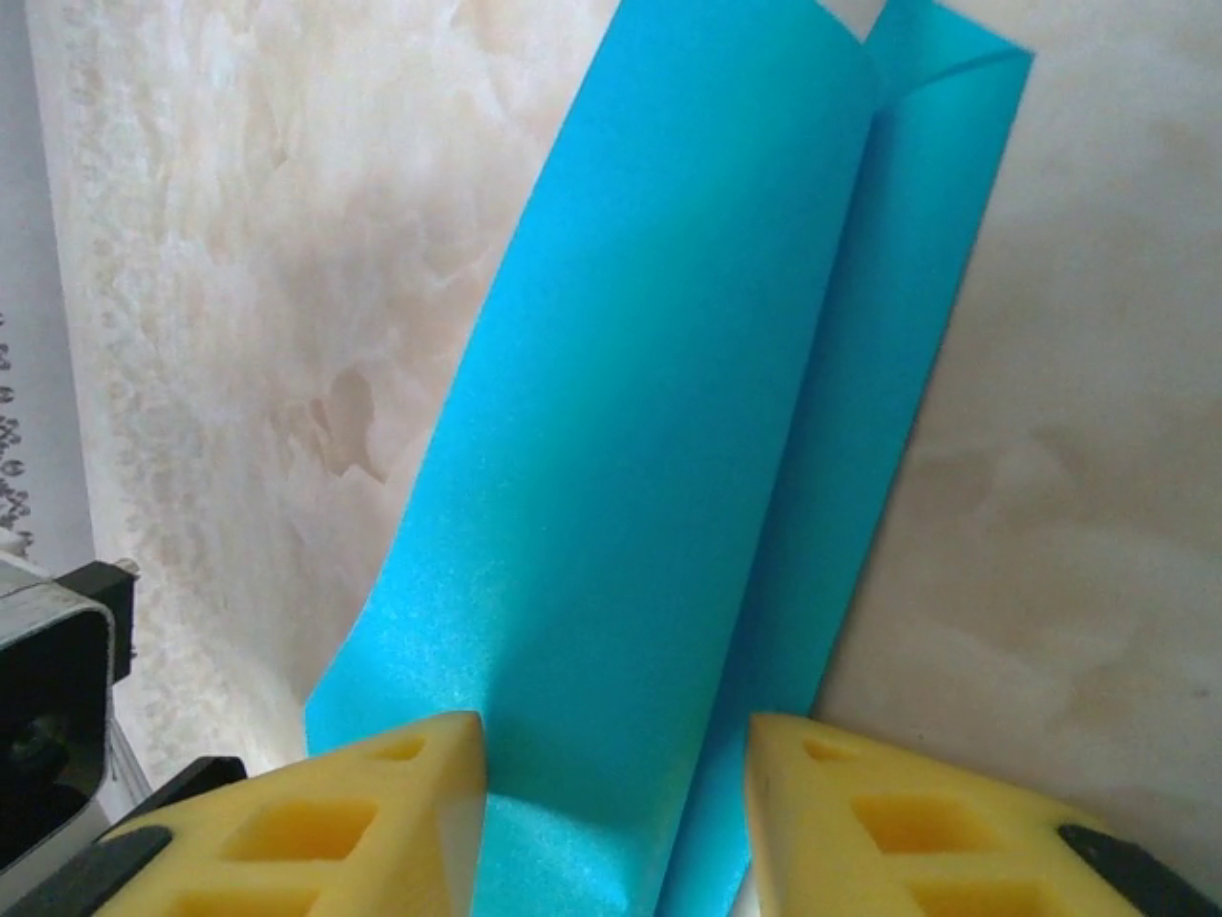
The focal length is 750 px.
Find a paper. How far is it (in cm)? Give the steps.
Pixel: (631, 549)
Opposite edges: (463, 363), (873, 526)
Apparent size = √((873 - 463)² + (526 - 363)²) = 441 px
Real size ≈ 5.3 cm
Distance = focal length · real size / apparent size = 750 · 5.3 / 441 = 9.0 cm
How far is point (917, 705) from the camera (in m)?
0.082
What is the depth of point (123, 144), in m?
0.350
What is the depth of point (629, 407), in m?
0.086
